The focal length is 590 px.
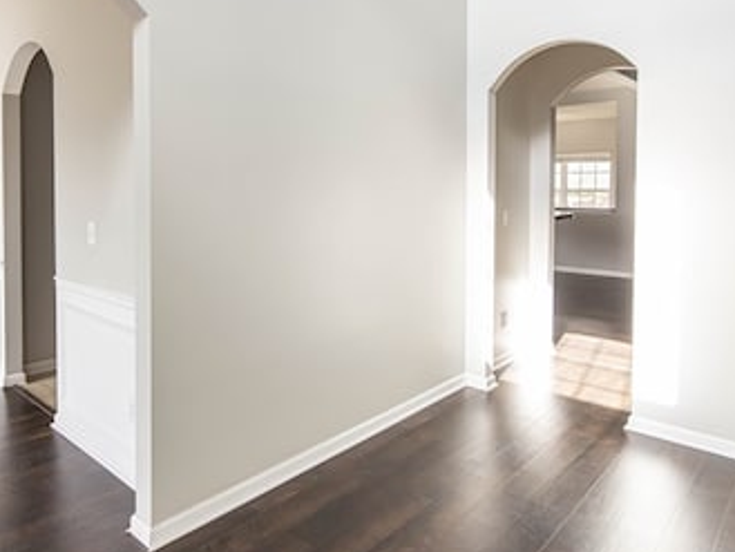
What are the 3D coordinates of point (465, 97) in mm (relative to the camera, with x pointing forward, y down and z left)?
(3940, -1201, -629)

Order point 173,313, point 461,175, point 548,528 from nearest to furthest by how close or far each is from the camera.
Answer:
point 173,313 < point 548,528 < point 461,175

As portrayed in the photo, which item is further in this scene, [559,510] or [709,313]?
[709,313]

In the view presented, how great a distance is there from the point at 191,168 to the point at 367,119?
1214mm

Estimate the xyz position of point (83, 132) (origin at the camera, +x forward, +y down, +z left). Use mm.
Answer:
(2957, -775, 1546)

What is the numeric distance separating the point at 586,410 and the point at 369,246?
1707 mm

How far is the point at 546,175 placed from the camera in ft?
16.1

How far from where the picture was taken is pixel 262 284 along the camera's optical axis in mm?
2602

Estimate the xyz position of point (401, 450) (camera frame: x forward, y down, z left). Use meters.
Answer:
(3.25, 0.88, -0.14)

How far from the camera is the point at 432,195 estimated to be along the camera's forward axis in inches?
147

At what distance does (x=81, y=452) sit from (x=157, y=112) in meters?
1.92

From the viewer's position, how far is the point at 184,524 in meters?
2.40

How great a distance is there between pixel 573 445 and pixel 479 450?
503 millimetres

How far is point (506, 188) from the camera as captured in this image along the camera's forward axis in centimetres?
457

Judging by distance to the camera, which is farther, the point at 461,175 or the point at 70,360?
the point at 461,175

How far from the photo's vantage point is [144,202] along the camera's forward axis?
82.7 inches

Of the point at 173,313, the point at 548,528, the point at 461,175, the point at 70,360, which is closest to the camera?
the point at 173,313

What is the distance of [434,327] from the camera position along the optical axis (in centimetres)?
389

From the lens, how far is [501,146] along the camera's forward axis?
4.46 m

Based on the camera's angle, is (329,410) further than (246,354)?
Yes

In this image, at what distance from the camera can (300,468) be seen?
293 cm

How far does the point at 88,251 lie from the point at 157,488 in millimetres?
1376

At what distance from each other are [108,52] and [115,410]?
1.79m
